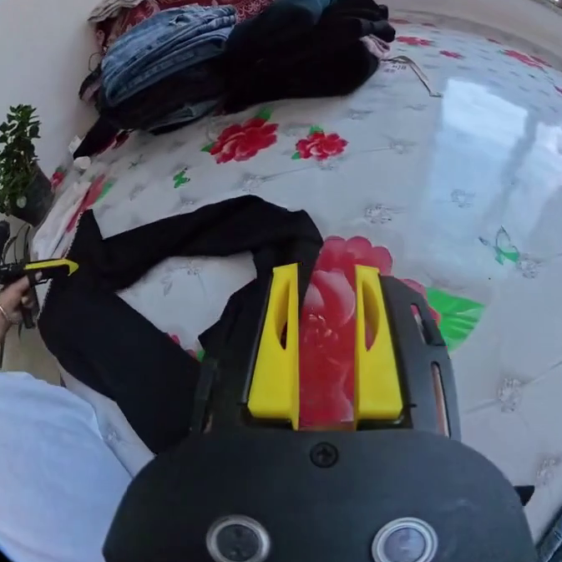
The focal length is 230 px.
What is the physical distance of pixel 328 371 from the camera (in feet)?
0.76

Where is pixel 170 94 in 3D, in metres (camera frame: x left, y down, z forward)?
(0.324, -0.501, 0.490)

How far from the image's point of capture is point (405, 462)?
0.04 meters

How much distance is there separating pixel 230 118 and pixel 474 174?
0.56 meters

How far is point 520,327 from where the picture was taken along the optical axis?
0.17 metres

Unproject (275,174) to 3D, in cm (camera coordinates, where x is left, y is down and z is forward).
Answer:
(1.3, -17.9, 37.1)

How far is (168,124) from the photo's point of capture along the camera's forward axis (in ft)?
1.91

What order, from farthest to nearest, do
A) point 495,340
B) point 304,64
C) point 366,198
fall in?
point 304,64
point 366,198
point 495,340

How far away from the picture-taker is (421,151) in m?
0.30

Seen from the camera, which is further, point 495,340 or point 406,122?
point 406,122

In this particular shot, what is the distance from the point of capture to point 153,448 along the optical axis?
0.24 m

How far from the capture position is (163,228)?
37.7cm

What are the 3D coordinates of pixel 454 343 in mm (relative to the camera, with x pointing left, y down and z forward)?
(-179, 68, 197)

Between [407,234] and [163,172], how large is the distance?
0.54m

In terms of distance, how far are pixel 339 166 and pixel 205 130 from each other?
404 mm

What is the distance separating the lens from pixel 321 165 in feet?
1.14

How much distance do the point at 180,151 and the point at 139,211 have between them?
18.6cm

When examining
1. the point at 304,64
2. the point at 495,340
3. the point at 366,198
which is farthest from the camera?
the point at 304,64

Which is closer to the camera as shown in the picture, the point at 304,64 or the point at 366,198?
the point at 366,198

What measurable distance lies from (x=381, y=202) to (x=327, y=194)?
78mm

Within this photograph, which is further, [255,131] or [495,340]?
[255,131]

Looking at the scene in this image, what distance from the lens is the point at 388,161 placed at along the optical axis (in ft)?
1.03

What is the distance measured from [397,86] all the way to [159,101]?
639 millimetres
